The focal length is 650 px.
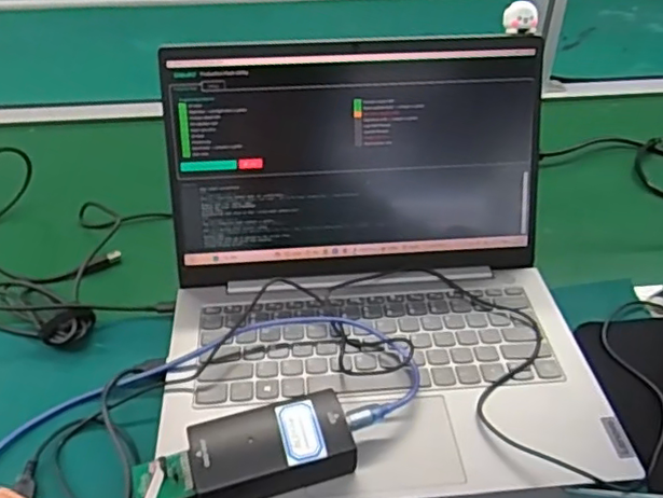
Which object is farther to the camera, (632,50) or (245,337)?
(632,50)

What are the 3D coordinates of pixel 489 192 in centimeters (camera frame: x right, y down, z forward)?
(14.5, -5.2, 59.4)

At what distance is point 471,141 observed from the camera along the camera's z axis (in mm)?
596

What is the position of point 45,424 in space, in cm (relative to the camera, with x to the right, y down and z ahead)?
(-20.6, 12.6, 47.5)

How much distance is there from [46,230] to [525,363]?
50.2cm

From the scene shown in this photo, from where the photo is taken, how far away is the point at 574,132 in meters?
0.854

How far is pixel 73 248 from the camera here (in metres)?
0.696

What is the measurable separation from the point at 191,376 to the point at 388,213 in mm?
225

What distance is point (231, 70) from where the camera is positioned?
540mm

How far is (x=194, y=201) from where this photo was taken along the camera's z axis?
22.20 inches

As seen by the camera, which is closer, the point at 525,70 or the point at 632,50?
the point at 525,70

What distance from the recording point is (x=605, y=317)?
0.562m

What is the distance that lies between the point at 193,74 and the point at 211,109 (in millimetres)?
31

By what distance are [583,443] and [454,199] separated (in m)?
0.235

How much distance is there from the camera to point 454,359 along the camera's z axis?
0.521m

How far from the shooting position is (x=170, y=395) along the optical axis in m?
0.489

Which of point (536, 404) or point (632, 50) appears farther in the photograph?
point (632, 50)

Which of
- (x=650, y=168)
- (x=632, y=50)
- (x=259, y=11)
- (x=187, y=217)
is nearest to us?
(x=187, y=217)

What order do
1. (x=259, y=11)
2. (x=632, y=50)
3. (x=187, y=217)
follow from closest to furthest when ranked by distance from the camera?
(x=187, y=217) < (x=632, y=50) < (x=259, y=11)

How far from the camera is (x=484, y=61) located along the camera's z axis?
569 millimetres

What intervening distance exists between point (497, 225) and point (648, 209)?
260 mm

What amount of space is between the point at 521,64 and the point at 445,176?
0.383 ft

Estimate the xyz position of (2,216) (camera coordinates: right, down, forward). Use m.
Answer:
(-0.342, -0.034, 0.678)
